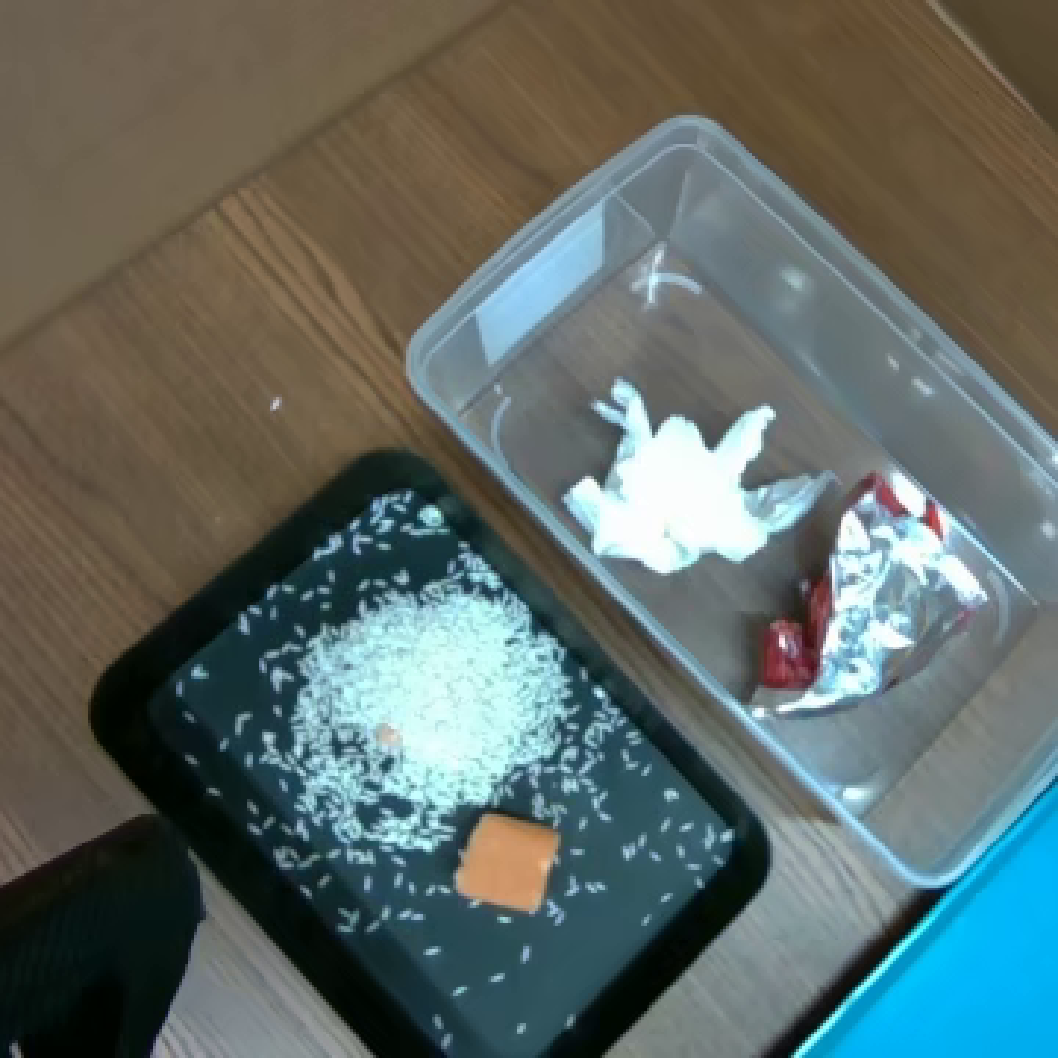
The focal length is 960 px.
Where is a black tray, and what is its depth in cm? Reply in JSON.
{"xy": [559, 971], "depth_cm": 44.5}
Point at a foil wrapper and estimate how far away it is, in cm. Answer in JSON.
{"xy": [897, 592], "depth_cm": 44.5}
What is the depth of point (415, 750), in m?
0.456
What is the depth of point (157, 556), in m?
0.463
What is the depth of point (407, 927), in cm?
44.1
